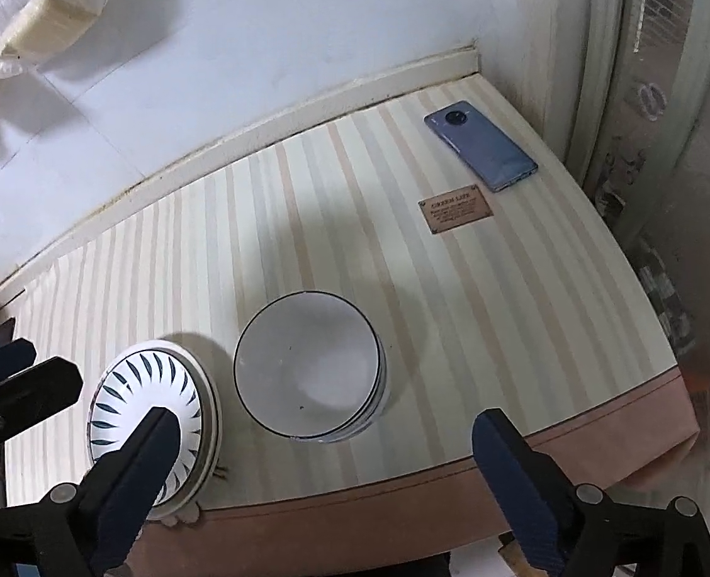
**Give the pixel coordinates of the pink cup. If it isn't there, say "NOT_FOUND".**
NOT_FOUND

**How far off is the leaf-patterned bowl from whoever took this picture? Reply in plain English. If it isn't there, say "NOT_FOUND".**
The camera is 39.7 cm from the leaf-patterned bowl.

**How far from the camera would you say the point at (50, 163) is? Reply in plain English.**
Depth: 43.5 cm.

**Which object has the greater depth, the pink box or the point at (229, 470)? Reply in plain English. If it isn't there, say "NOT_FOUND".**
NOT_FOUND

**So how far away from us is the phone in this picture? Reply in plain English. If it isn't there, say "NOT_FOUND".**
Approximately 44.5 cm.

